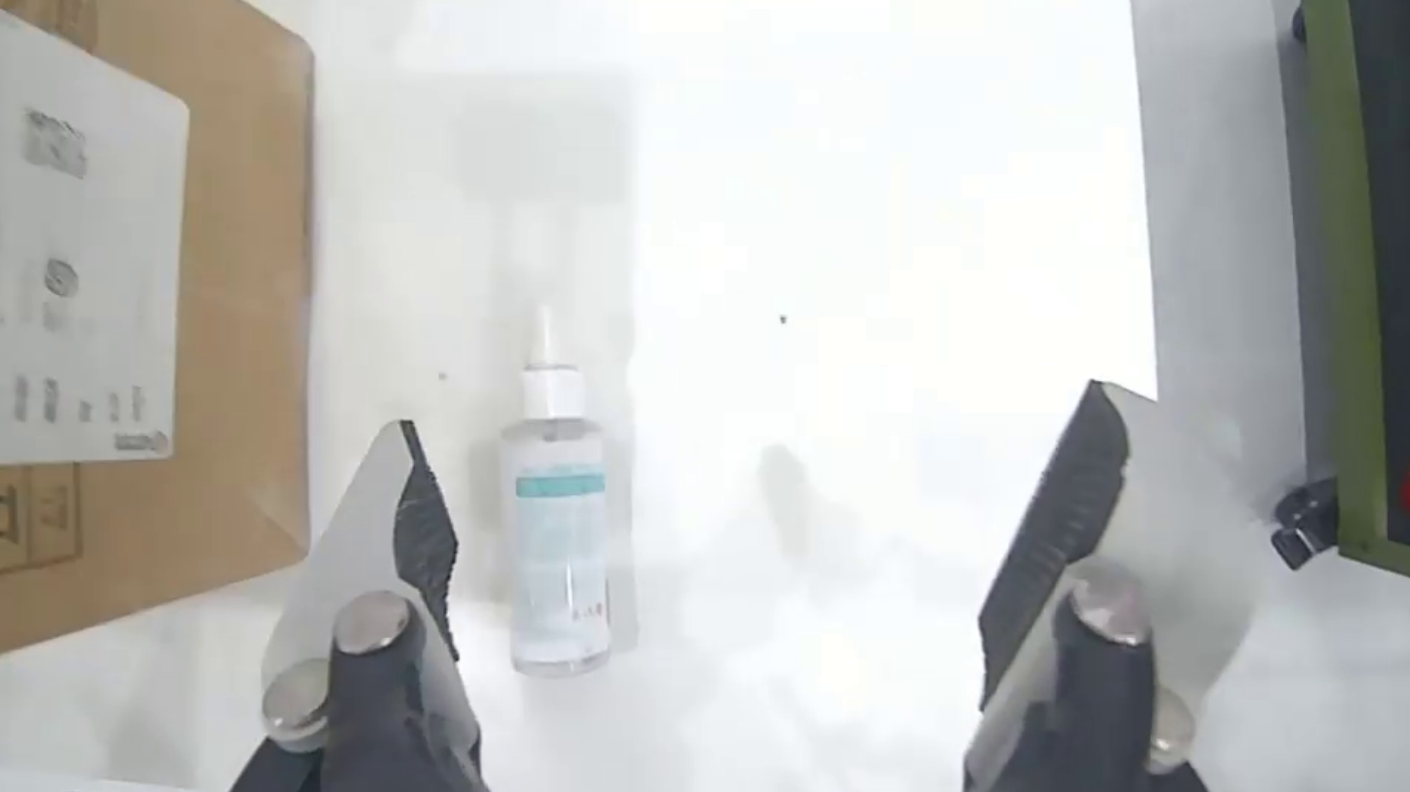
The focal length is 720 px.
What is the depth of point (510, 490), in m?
0.28
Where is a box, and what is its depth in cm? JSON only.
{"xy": [208, 503], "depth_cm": 26.6}
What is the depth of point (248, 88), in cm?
28.1
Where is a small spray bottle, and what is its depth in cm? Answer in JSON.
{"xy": [556, 450], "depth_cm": 27.6}
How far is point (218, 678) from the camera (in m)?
0.33
